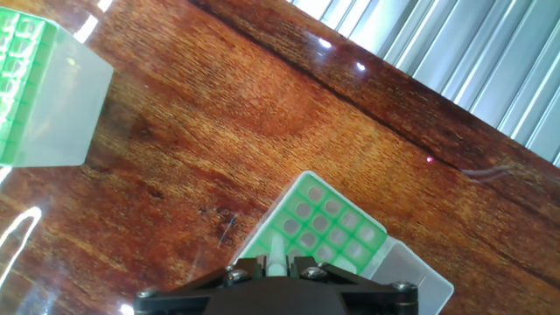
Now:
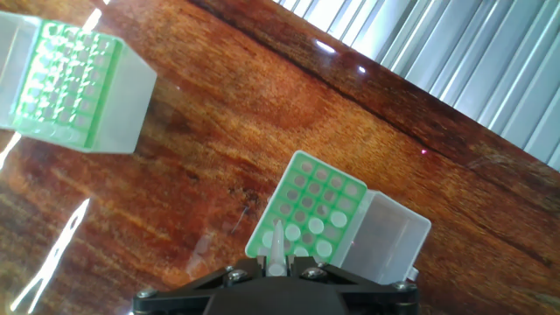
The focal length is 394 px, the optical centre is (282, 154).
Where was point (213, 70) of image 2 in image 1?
[183, 64]
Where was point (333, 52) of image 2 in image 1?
[327, 44]
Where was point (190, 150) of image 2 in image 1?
[152, 162]
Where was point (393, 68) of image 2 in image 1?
[398, 65]
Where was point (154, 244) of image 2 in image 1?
[107, 277]
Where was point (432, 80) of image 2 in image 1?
[445, 80]
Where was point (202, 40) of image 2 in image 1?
[169, 28]
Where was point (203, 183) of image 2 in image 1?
[168, 202]
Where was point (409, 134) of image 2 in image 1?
[418, 144]
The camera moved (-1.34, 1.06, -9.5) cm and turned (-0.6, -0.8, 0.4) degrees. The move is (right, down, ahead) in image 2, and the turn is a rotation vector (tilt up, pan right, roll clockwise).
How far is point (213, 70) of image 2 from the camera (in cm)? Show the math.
Match in image 1: (183, 64)
Lens distortion: small
Corrected for the turn = (183, 64) rotated by (0.6, 0.8, -0.4) degrees = (188, 61)
Shift in x = 188 - 213 = -25 px
Pixels from centre = 188 - 282 = -94 px
Depth = (focal length × move right - pixels from centre × move ahead) / shift = (394 × (-1.34) - (-94) × (-9.5)) / (-25) = (-527.96 - 893) / (-25) = -1420.96 / (-25) = 56.8 cm
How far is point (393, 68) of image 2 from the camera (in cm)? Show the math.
Match in image 1: (398, 65)
Lens distortion: small
Corrected for the turn = (398, 65) rotated by (0.6, 0.8, -0.4) degrees = (404, 59)
Shift in x = 404 - 393 = 11 px
Pixels from centre = 404 - 282 = 122 px
Depth = (focal length × move right - pixels from centre × move ahead) / shift = (394 × (-1.34) - 122 × (-9.5)) / 11 = (-527.96 - (-1159)) / 11 = 631.04 / 11 = 57.4 cm
